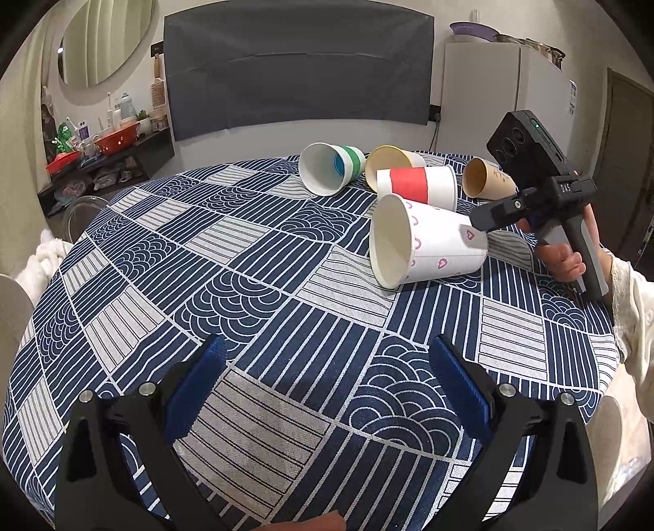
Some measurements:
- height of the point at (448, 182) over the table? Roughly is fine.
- 61 millimeters.
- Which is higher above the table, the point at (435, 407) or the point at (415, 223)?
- The point at (415, 223).
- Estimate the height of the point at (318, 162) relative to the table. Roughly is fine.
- 40 millimeters.
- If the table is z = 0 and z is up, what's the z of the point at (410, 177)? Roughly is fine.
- 56 millimeters.
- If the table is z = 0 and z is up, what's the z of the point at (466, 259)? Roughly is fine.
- 35 millimeters.
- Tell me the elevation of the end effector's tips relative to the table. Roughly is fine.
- 35 millimeters.
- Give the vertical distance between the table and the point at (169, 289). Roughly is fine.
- 0 millimeters.
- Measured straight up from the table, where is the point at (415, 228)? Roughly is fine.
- 61 millimeters.
